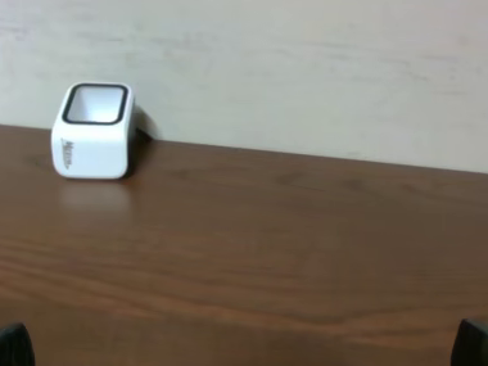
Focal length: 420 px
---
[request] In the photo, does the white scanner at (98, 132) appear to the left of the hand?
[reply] Yes.
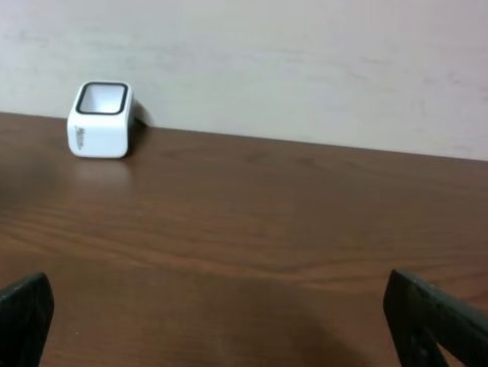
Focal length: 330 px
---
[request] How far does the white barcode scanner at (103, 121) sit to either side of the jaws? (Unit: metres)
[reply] 0.162 to the left
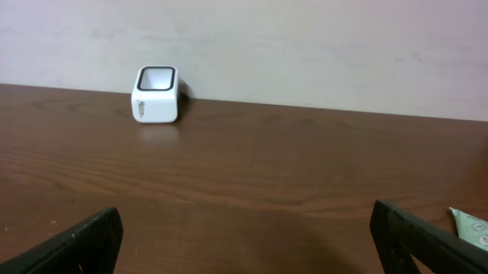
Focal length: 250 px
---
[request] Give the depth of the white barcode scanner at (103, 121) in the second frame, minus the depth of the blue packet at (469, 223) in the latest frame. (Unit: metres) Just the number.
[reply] 0.166
